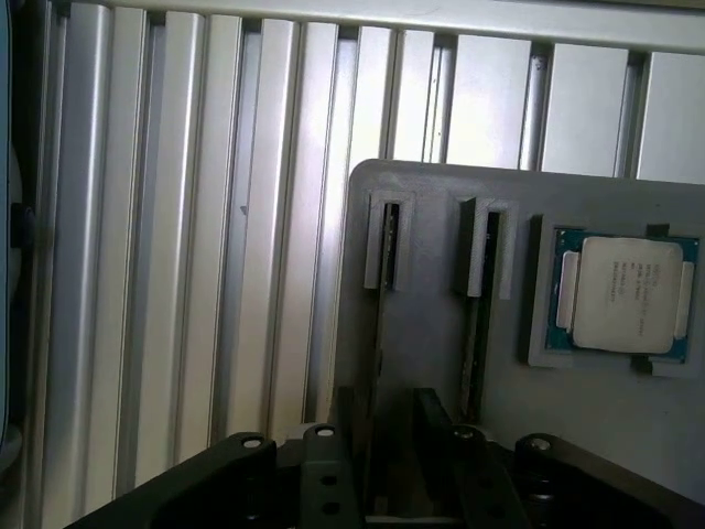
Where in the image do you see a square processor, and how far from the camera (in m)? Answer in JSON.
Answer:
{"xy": [626, 291], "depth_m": 0.159}

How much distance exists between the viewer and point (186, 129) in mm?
183

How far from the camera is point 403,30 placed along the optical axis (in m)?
0.18

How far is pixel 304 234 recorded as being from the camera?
0.606ft

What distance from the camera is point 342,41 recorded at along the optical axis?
0.599 ft

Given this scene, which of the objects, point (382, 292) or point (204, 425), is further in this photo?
point (204, 425)

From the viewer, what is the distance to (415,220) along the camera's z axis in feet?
0.57

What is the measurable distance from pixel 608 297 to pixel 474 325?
5.0cm

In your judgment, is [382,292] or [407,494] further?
[407,494]

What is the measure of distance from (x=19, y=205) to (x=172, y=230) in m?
0.05

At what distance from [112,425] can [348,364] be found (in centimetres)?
10.9

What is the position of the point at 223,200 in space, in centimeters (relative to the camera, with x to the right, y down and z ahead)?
(-5.5, -3.0, 18.5)

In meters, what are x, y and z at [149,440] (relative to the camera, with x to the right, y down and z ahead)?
(-0.089, 0.075, 0.189)

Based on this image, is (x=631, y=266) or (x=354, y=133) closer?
(x=631, y=266)

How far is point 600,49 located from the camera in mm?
176

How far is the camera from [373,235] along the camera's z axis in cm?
15.2

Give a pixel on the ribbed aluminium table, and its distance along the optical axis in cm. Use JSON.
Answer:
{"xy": [220, 220], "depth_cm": 18.6}

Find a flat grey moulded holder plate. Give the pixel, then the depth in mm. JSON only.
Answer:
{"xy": [430, 332], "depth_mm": 174}

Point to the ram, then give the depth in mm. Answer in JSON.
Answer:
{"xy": [384, 271], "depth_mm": 151}

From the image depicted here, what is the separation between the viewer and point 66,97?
0.604 feet

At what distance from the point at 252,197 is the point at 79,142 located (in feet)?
0.26
